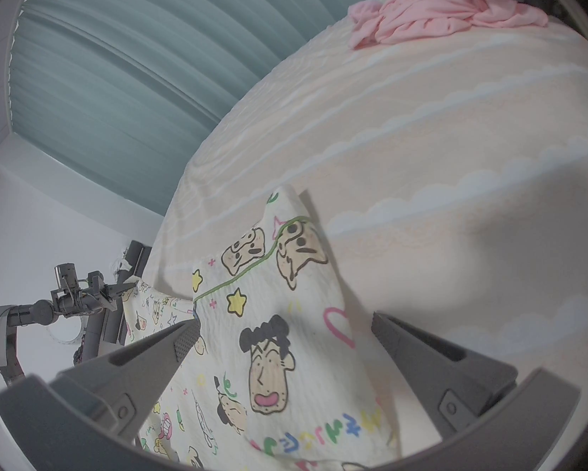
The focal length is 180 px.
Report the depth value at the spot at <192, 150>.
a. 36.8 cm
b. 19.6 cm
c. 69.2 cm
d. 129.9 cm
d. 129.9 cm
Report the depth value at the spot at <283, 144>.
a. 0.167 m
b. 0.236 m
b. 0.236 m
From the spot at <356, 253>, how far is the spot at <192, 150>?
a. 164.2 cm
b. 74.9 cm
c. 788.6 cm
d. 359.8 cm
a. 164.2 cm
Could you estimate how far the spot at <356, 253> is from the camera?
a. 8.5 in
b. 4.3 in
b. 4.3 in
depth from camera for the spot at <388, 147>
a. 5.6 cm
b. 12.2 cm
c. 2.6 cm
b. 12.2 cm
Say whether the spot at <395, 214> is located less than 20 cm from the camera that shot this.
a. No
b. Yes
b. Yes
